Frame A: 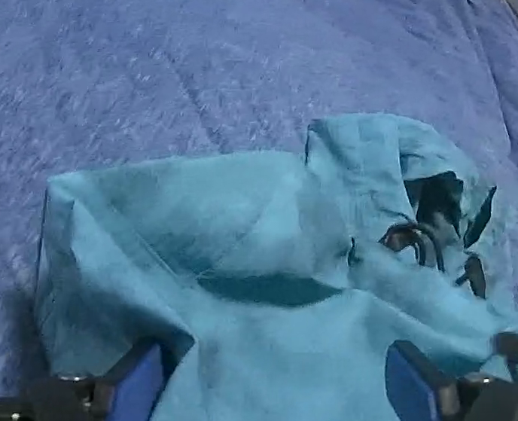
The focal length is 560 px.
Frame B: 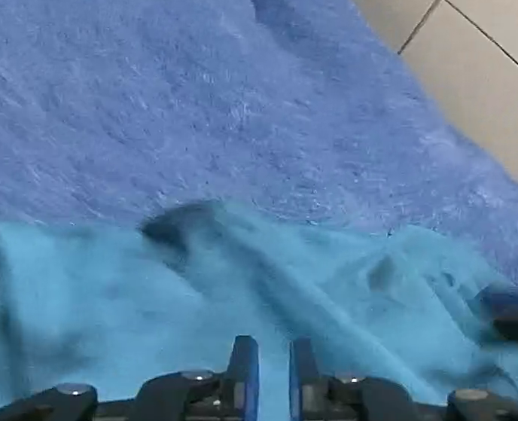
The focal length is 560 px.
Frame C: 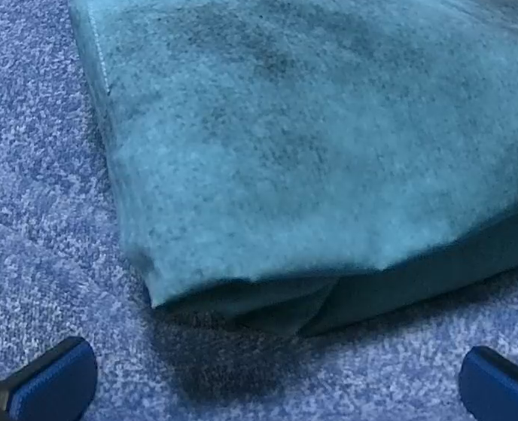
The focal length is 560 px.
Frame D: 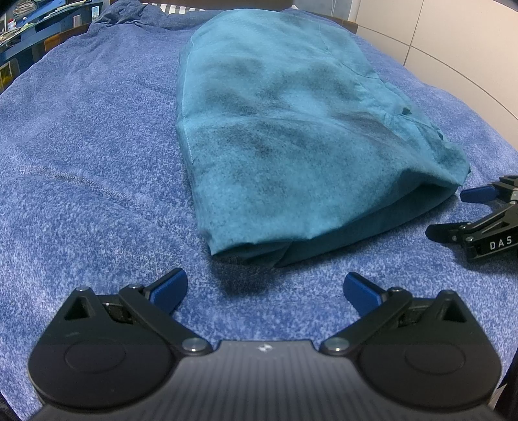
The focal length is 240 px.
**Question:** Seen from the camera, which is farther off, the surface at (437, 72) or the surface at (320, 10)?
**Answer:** the surface at (320, 10)

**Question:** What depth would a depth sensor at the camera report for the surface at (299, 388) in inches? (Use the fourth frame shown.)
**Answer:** approximately 1.8in

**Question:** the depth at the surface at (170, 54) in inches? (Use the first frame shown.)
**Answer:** approximately 22.2in

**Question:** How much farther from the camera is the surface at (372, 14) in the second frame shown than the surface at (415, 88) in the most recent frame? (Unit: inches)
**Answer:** 58.3in

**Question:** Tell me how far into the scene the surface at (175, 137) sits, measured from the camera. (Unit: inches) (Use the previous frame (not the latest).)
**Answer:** approximately 5.2in

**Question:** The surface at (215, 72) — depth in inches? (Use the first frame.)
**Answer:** approximately 22.6in

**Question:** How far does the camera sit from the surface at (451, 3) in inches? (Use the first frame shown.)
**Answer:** approximately 60.8in

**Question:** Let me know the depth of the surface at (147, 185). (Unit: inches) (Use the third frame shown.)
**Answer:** approximately 5.0in

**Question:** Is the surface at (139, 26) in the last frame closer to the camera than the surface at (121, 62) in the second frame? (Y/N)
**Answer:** N

